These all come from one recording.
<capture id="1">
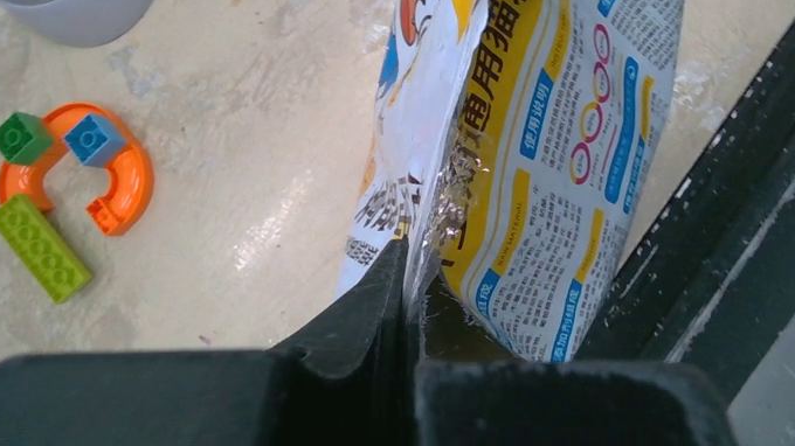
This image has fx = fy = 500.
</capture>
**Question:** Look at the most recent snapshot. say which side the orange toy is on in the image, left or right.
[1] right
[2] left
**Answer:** 2

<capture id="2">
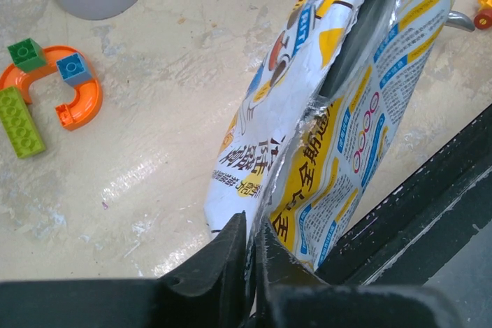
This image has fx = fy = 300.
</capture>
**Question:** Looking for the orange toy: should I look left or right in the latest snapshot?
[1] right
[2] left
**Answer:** 2

